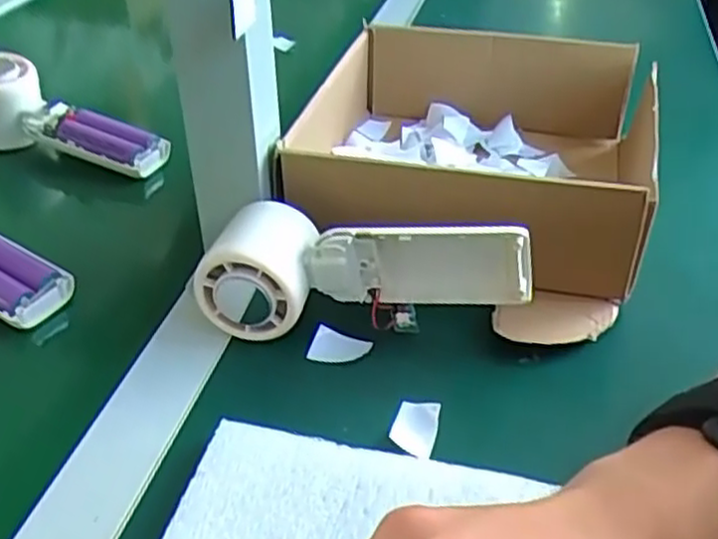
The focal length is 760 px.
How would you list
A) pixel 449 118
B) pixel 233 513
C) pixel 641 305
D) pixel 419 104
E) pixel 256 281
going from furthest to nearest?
pixel 419 104
pixel 449 118
pixel 641 305
pixel 256 281
pixel 233 513

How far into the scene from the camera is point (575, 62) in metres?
0.56

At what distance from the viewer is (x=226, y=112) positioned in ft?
1.29

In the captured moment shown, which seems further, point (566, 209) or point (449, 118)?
point (449, 118)

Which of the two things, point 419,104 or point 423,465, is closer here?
point 423,465

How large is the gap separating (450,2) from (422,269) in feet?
2.48

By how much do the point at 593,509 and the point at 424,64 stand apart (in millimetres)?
467

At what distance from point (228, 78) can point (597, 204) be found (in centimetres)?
19.6

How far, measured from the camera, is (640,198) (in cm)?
37.0

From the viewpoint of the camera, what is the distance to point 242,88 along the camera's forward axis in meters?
0.38

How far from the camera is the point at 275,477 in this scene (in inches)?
12.44

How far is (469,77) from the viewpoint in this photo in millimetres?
628

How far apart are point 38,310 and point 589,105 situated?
45.6 cm

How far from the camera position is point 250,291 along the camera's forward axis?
377 mm

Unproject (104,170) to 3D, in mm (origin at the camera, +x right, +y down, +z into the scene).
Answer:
(-186, -73, 555)

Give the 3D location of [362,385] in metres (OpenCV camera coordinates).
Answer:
(0.002, 0.059, 0.385)

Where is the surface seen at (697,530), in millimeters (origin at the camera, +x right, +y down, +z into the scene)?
(105, 81, 235)

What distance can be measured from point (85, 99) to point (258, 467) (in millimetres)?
1580

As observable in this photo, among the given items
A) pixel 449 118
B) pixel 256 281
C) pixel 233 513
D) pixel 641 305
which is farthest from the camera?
pixel 449 118

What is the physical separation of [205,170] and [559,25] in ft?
2.84

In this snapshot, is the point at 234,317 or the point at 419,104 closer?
the point at 234,317

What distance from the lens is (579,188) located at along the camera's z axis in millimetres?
378

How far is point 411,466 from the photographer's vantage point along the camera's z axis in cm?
32.0
